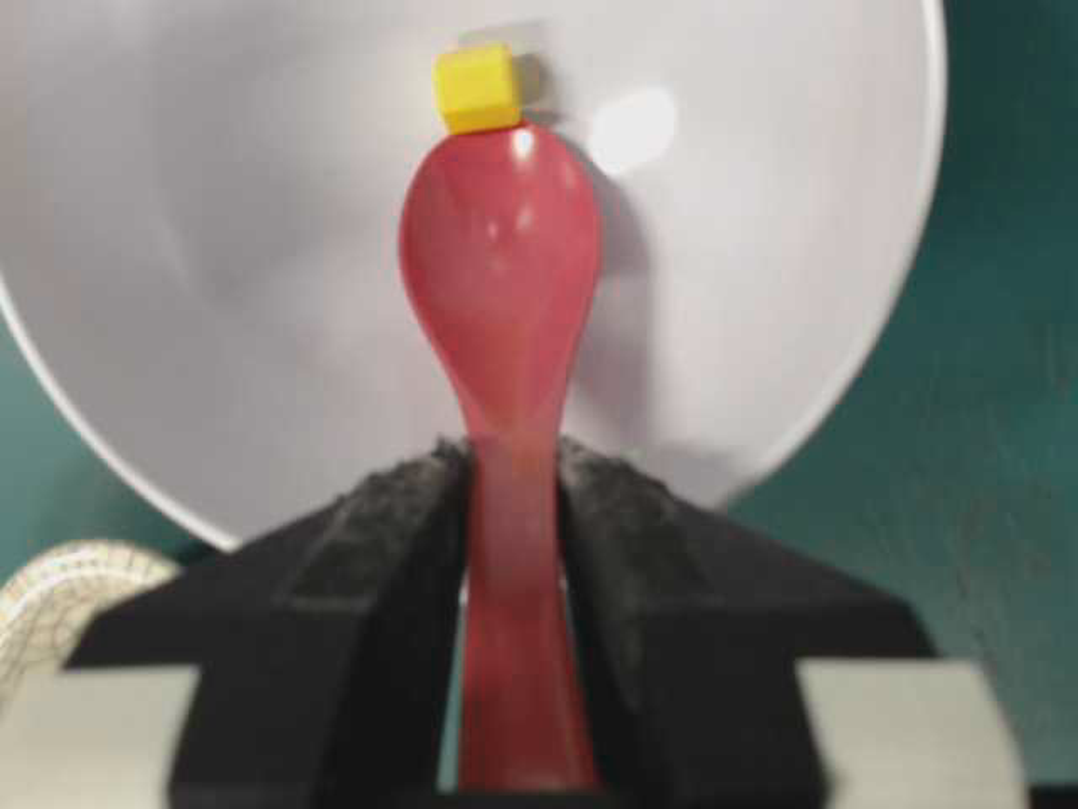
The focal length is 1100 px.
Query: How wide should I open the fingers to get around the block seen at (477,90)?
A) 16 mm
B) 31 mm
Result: A)
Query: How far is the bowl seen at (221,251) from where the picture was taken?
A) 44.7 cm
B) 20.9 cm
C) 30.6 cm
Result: B)
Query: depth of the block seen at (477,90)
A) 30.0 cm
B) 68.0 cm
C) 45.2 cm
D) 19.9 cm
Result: D)
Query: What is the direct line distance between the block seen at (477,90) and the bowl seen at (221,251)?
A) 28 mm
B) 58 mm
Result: B)
